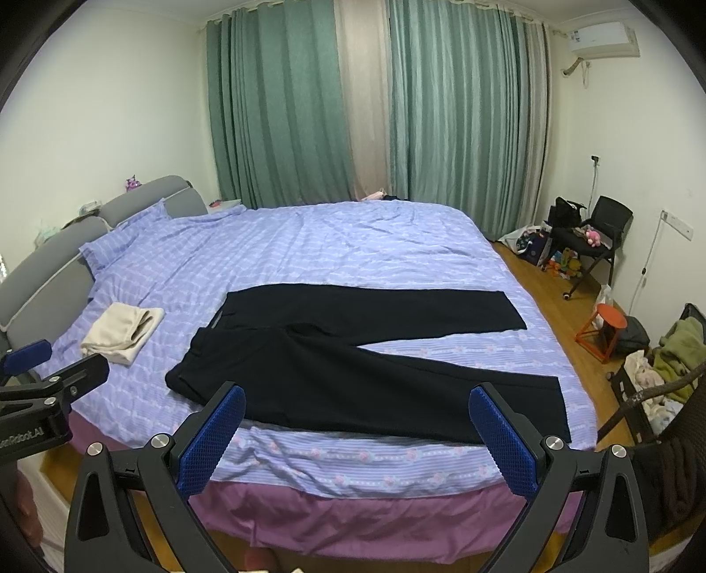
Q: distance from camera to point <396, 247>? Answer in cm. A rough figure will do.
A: 106cm
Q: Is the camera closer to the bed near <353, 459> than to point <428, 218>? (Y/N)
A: Y
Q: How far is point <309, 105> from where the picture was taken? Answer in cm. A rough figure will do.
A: 186cm
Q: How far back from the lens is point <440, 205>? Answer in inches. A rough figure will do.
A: 65in
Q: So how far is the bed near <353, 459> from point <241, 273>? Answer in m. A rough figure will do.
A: 0.76m
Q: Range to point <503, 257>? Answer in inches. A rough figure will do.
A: 85in
